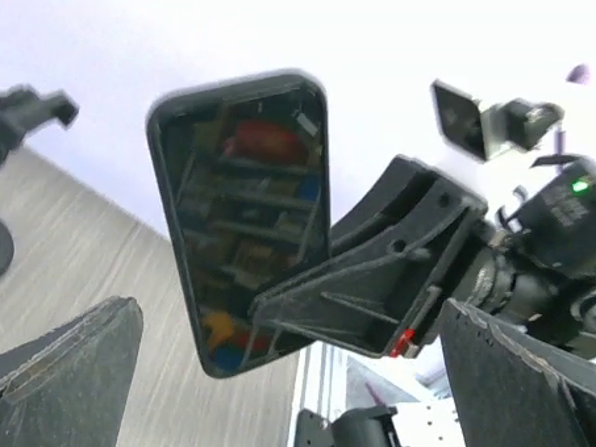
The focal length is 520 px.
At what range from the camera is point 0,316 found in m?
0.510

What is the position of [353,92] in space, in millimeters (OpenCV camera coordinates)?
(71, -167, 665)

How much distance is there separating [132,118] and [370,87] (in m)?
0.323

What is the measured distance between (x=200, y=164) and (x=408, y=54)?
0.491 metres

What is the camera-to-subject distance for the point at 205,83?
0.676 meters

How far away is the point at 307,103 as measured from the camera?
21.1 centimetres

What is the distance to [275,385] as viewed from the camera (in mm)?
688

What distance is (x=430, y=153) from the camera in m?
0.697

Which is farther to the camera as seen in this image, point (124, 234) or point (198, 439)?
point (124, 234)

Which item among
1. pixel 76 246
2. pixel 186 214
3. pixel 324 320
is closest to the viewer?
pixel 186 214

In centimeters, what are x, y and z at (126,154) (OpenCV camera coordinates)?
(-24.3, -9.8, 73.9)

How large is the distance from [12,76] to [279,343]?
0.620 m

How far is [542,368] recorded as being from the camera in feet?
0.291

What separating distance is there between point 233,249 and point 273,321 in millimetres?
45

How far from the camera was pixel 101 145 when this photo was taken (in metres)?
0.735

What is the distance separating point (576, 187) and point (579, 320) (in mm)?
94

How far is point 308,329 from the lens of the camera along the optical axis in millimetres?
265

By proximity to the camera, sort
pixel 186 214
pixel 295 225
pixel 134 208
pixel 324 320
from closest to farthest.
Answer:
pixel 186 214 → pixel 295 225 → pixel 324 320 → pixel 134 208

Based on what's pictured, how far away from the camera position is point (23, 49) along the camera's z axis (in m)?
0.673

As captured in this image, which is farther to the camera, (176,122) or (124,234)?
(124,234)

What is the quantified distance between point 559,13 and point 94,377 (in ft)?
2.137

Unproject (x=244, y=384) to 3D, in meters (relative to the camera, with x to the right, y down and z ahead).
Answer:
(-0.069, 0.206, 0.654)

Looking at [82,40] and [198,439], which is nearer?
[198,439]
